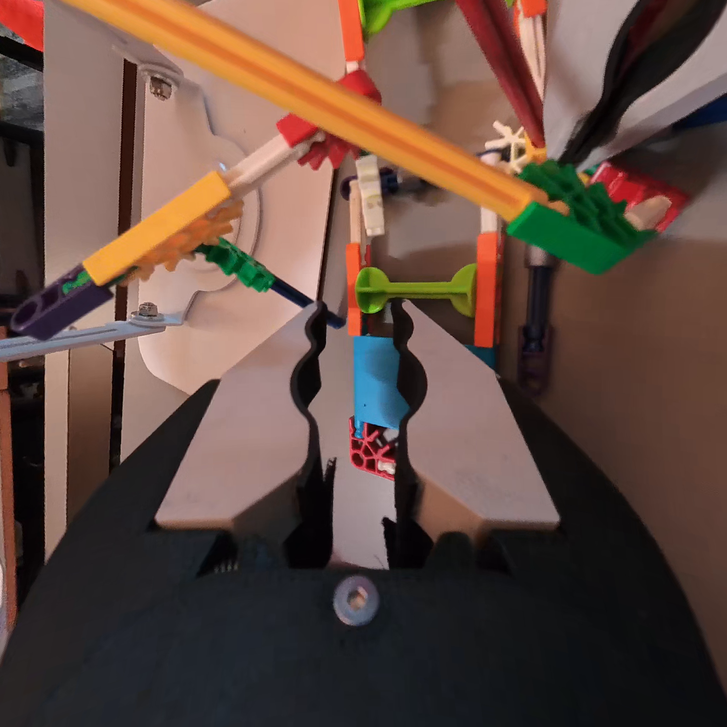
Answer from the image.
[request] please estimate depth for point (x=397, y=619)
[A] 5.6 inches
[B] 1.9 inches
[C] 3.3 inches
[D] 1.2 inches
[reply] B
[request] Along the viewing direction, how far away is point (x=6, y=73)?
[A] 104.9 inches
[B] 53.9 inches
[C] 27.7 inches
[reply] A
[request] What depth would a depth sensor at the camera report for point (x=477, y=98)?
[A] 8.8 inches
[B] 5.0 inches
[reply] B
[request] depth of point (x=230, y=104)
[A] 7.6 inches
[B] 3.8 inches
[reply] A
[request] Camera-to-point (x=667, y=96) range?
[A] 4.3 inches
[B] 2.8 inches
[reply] B
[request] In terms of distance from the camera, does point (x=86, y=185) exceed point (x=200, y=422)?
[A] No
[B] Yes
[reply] B
